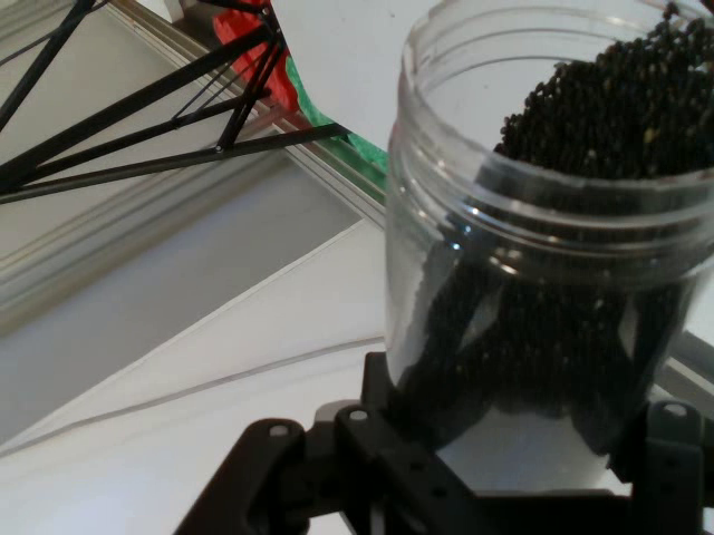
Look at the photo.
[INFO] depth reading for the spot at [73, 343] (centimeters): 89.9
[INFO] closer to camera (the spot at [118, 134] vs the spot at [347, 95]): spot at [347, 95]
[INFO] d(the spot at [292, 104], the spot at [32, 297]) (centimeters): 48.3
